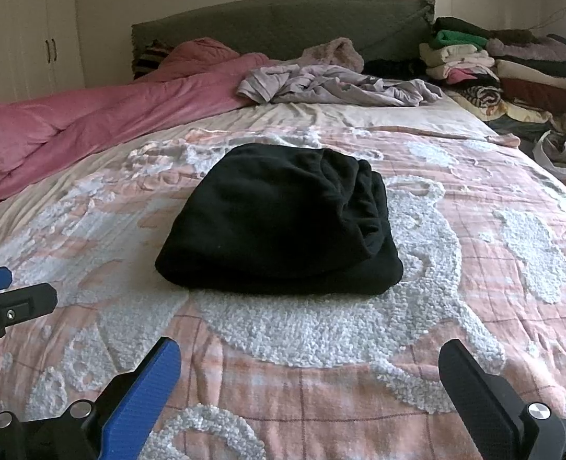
Any black garment in view?
yes
Along the viewing direction, how far away is pixel (242, 345)? Answer in a sentence.
The range from the camera to pixel (242, 345) is 22.0 cm.
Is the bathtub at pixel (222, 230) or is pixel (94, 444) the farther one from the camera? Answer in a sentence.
I'd need a view that shows the bathtub, and this one doesn't.
